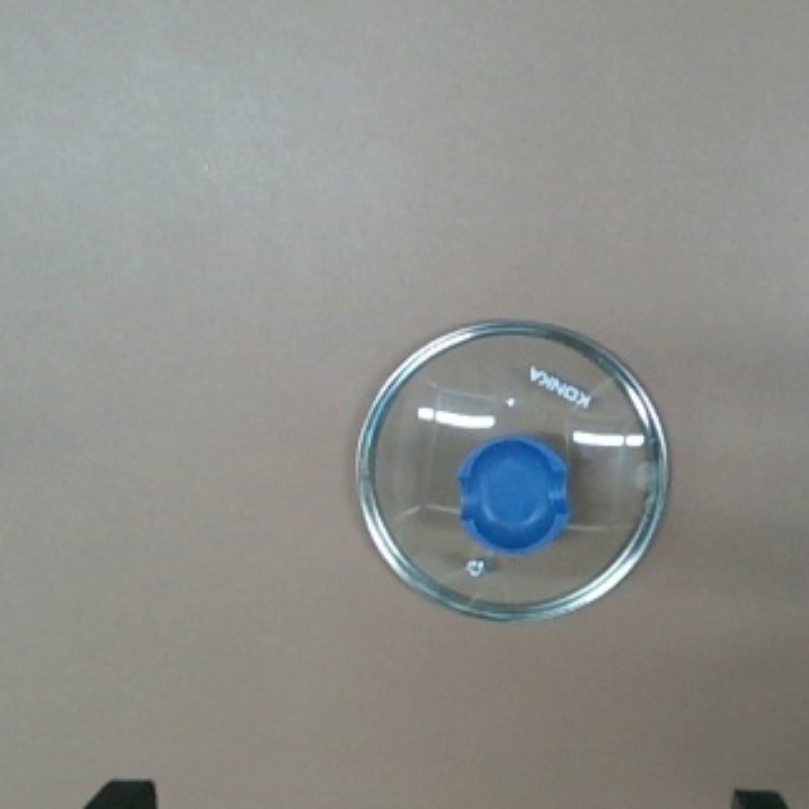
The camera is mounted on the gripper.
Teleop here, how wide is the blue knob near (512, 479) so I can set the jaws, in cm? 5.3 cm.
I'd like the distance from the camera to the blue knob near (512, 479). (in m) 0.497 m.
